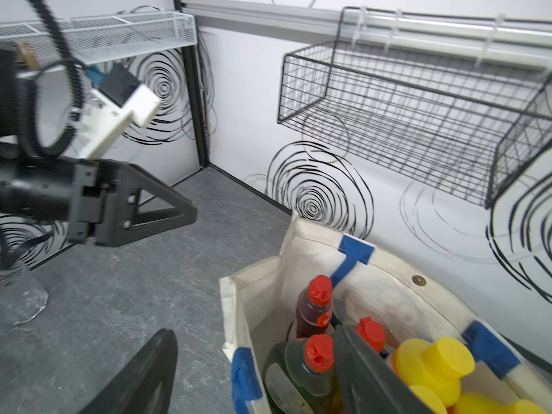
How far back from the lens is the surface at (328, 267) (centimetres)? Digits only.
34

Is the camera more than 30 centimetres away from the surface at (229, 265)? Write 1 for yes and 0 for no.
1

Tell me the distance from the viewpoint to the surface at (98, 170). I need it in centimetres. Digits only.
18

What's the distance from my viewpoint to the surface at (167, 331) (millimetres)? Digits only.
86

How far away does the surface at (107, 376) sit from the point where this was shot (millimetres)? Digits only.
357

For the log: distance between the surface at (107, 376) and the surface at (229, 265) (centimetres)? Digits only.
27

